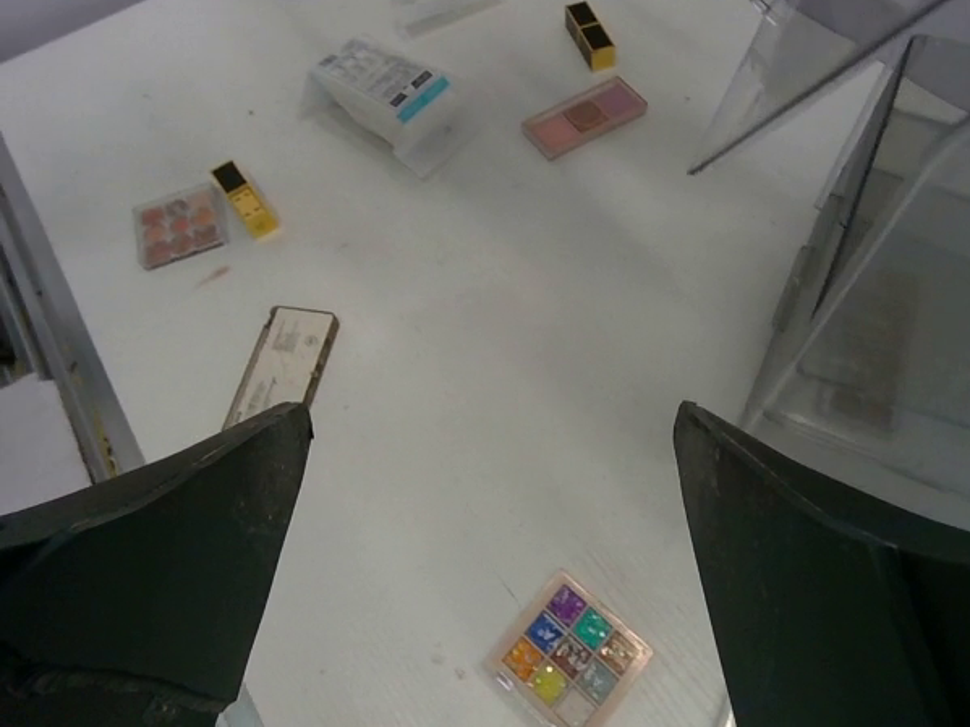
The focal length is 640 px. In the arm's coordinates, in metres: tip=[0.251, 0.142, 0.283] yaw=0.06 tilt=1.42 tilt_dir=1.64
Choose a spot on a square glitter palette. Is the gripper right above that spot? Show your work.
Square glitter palette: at (570, 658)
Where the gripper would land: (531, 600)
Gap right in the image ≈ 0.022 m
Gap up in the image ≈ -0.031 m
Image right, in the arm's axes = (cos(yaw), sin(yaw)) = (cos(0.06), sin(0.06)) = (0.998, 0.060)
Image up, in the arm's axes = (-sin(yaw), cos(yaw)) = (-0.060, 0.998)
Move = gap right * image right + gap up * image up = 0.022 * (0.998, 0.060) + (-0.031) * (-0.060, 0.998) = (0.024, -0.030) m
Target = tip + move = (0.251, 0.142) + (0.024, -0.030) = (0.275, 0.112) m
Distance to move = sqrt(0.024^2 + (-0.030)^2) = 0.038 m
Lined up (within 0.02 m)? 0.038 >= 0.02, so no
